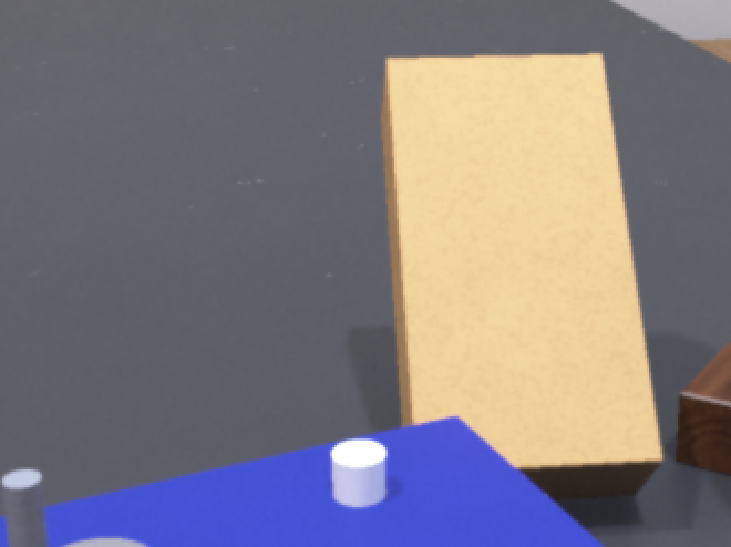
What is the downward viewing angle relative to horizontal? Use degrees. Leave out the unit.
21
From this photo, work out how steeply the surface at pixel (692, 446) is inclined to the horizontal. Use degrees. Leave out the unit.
90
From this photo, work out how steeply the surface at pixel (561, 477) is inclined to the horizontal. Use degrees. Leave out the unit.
45
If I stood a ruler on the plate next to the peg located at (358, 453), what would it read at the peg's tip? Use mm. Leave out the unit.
11
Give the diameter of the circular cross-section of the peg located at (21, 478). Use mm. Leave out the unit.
6
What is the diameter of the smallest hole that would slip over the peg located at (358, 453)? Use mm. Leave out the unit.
12
